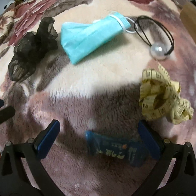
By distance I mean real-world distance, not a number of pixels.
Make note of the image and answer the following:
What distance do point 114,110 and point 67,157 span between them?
95mm

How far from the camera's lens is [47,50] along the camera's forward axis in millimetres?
111

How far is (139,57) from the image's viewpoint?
0.330 feet

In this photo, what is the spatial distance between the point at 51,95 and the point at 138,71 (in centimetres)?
12.0

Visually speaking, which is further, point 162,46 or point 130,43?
point 130,43

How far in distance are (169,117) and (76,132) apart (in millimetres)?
115

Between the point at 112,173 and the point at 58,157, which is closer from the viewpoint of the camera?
the point at 112,173

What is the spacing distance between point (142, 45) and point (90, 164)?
174 millimetres

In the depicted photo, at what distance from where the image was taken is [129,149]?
0.09 metres

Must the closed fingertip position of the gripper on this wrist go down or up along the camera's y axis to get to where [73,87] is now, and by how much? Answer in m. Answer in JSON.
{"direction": "up", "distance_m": 0.048}

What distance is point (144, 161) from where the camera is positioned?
0.08m

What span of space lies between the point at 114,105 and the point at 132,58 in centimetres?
6.4

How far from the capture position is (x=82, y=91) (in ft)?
0.37

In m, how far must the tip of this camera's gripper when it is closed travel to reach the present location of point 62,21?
0.23

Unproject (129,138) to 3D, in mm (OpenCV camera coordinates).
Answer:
(36, 47, 94)

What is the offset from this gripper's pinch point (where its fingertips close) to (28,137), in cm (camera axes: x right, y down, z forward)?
(-13.7, 4.5, 0.3)

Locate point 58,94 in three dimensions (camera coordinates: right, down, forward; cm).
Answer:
(-5.4, -0.5, 11.9)

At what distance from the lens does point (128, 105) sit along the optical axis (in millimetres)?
99

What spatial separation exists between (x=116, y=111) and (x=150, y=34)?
0.12m

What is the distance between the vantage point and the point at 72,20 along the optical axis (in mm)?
135

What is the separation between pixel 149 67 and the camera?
9.6 centimetres

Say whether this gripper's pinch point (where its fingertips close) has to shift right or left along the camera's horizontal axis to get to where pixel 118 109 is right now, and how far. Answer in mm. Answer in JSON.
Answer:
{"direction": "right", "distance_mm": 23}

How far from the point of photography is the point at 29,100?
0.426ft

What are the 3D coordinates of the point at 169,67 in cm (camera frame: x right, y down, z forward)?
(9.1, -3.8, 8.6)
